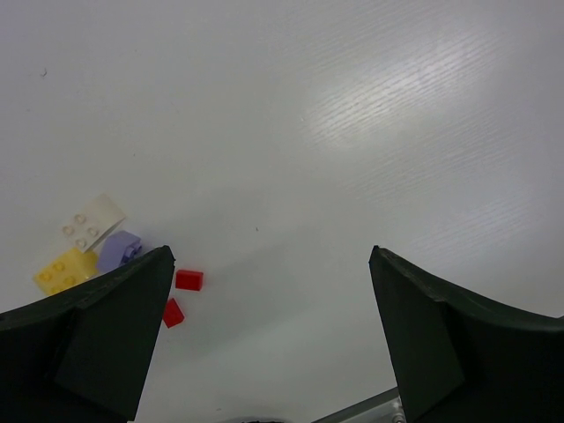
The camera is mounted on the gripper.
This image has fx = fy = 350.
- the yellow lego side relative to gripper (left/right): Left
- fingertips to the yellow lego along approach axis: 8.4 centimetres
